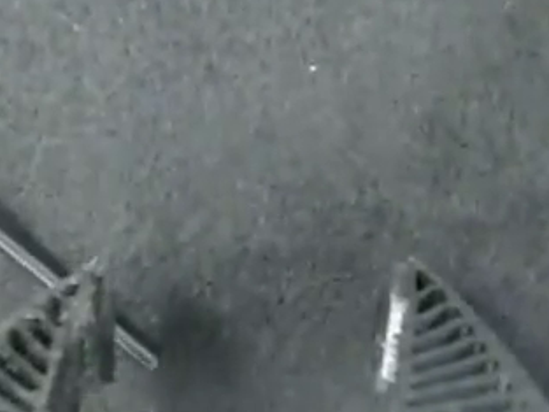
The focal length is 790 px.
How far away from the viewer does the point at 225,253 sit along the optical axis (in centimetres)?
13.5

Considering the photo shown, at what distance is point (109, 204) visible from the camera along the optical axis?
0.134 m

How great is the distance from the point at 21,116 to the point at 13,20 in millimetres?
17

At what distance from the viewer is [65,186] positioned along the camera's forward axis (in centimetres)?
13.4

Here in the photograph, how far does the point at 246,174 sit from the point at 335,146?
0.051ft

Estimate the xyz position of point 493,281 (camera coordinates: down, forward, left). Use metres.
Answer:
(0.012, 0.136, -0.035)

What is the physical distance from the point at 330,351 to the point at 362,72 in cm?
4.7

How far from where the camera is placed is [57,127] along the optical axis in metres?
0.134

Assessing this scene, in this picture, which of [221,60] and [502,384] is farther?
[221,60]

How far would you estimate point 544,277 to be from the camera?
0.136 metres

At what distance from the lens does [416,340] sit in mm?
112

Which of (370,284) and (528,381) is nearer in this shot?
(528,381)

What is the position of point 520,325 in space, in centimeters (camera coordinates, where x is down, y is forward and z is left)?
(1.9, 13.6, -4.0)

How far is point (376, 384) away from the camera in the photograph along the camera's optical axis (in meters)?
0.133

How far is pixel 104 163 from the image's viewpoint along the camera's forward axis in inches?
5.29

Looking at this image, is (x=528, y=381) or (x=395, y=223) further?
(x=395, y=223)

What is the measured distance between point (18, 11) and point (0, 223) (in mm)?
37

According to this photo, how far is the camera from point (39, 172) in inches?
5.28

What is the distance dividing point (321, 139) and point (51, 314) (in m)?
0.054

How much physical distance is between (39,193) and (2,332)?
0.038 m

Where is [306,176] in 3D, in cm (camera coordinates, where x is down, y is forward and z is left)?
(-0.5, 13.5, -0.5)
